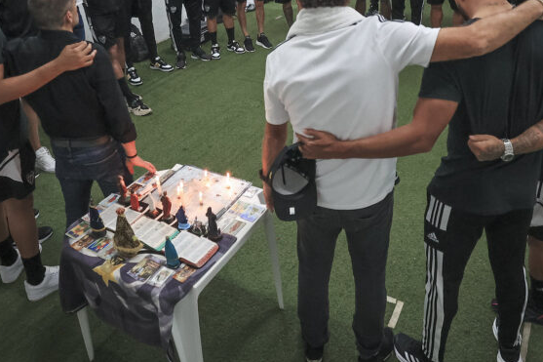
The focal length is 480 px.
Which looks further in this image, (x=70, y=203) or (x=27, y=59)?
(x=70, y=203)

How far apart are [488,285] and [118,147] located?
214 centimetres

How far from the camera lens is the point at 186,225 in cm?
214

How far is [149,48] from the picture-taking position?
19.0 feet

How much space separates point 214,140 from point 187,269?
251 centimetres

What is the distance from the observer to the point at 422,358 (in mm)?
2251

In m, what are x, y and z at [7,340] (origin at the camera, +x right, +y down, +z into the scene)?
(-1.37, 0.81, 2.72)

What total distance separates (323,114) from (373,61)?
238 millimetres

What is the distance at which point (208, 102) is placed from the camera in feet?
16.4

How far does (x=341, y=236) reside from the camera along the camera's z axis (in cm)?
325

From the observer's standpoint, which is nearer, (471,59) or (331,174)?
(471,59)

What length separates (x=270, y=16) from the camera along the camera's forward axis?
7945 mm

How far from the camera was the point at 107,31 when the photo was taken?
4897mm

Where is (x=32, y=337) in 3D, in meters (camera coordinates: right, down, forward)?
(-1.25, 0.80, 2.73)

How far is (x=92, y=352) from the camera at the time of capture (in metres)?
2.53

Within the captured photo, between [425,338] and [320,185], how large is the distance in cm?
91

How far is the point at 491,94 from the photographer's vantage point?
148 centimetres

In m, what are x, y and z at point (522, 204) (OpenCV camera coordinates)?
(0.89, 0.08, 1.68)

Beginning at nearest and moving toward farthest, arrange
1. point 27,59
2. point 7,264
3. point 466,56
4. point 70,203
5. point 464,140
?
point 466,56, point 464,140, point 27,59, point 70,203, point 7,264

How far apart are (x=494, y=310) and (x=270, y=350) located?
120 cm

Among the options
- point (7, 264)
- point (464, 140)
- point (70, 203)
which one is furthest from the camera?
point (7, 264)

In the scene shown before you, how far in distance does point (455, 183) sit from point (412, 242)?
4.64ft

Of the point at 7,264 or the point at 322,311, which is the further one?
the point at 7,264
